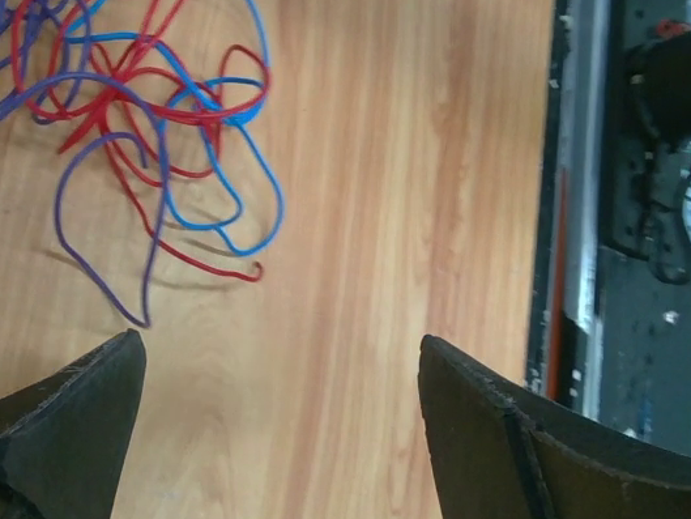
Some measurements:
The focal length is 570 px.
Please tell me the depth of the spot at (662,335) as seen from the camera. A rough figure will do. 36 centimetres
distance camera the spot at (199,514)
A rough figure will do. 19 centimetres
If I'm looking through this camera, how far away is the spot at (538,156)? A rough figure will do. 32 centimetres
In terms of distance from the camera, by what margin does the spot at (613,196) exceed the spot at (474,417)? A rough figure will do. 23 centimetres
What depth does the camera see the spot at (643,59) at? A rough figure will do. 35 centimetres
From the camera, how far is the spot at (269,60)? A rough figure will do. 23 centimetres
Roughly how far is the spot at (662,335) from the spot at (269,60) in the actual scene? A rough figure will do. 29 centimetres
